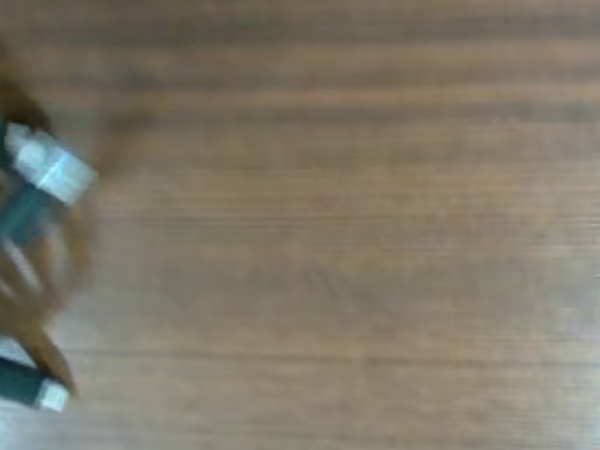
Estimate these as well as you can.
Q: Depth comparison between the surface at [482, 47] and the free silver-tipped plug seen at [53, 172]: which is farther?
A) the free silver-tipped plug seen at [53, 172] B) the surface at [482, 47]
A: A
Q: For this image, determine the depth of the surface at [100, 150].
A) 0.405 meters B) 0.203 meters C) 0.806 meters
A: B
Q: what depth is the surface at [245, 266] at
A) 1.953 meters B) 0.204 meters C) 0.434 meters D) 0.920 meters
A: B
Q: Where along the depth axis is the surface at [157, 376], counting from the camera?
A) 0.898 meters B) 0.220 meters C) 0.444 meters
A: B
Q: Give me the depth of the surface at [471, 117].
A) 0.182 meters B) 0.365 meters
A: A
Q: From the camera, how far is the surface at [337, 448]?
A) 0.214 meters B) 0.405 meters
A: A
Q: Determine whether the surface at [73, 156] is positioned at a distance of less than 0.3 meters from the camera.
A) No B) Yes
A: B
